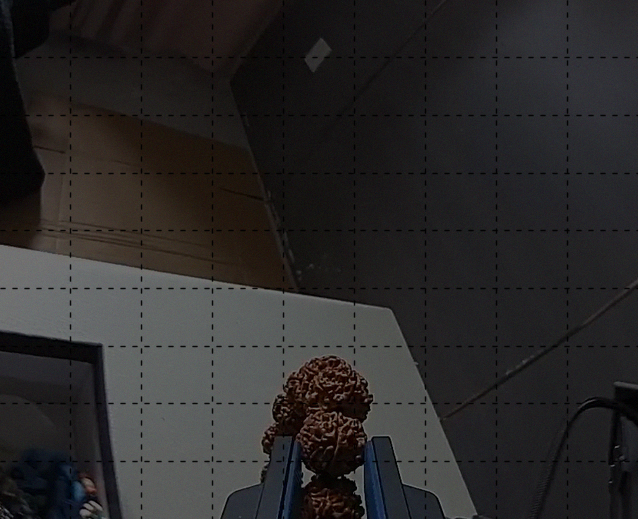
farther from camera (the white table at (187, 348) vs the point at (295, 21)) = point at (295, 21)
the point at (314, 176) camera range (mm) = 1171
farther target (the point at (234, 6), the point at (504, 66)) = point at (234, 6)
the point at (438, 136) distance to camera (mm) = 888
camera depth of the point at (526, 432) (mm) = 633
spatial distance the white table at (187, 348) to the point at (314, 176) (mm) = 931
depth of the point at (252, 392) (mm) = 287
